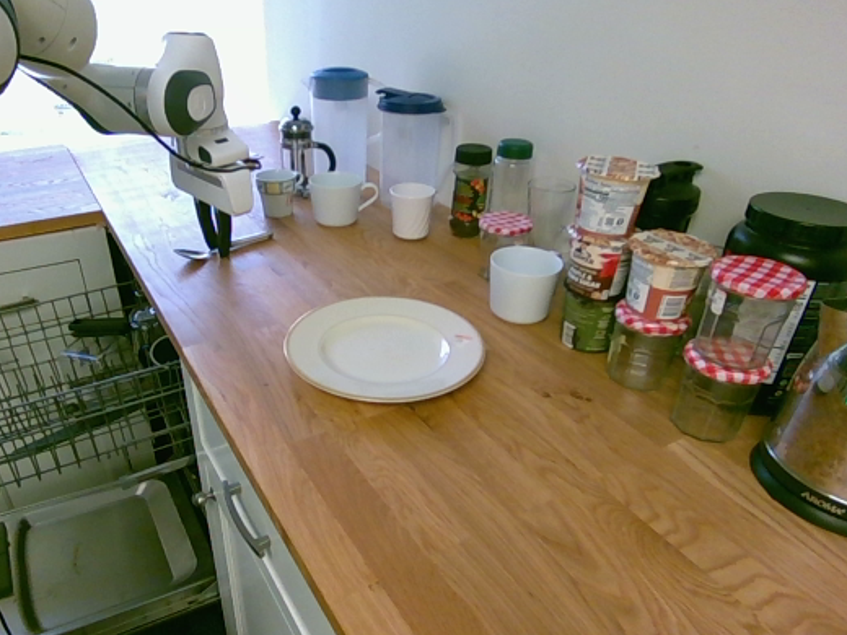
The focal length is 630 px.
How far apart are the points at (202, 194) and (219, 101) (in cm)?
15.3
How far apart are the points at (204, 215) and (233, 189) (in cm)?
14.0
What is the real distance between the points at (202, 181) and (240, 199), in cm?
9.0
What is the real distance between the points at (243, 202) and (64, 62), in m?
0.353
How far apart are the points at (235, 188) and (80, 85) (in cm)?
24.5
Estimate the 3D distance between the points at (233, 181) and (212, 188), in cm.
5.9
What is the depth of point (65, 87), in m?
0.803
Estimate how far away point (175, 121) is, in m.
0.855
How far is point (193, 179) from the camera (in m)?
1.042
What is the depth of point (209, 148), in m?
0.945
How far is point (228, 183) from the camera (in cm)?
95.5
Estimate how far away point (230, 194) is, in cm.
96.1
